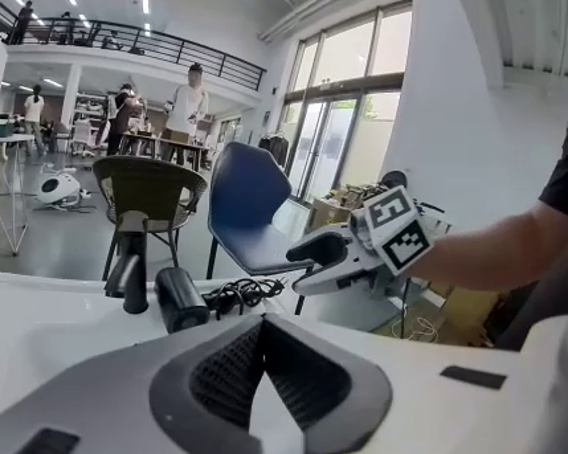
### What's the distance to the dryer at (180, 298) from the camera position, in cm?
approx. 27.9 cm

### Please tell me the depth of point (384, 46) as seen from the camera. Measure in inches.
approx. 102.9 in

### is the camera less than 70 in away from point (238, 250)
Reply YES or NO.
YES

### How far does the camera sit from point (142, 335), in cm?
approx. 25.8 cm

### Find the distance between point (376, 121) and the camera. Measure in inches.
approx. 116.1 in

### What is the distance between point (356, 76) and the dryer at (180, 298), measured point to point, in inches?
approx. 173.4 in

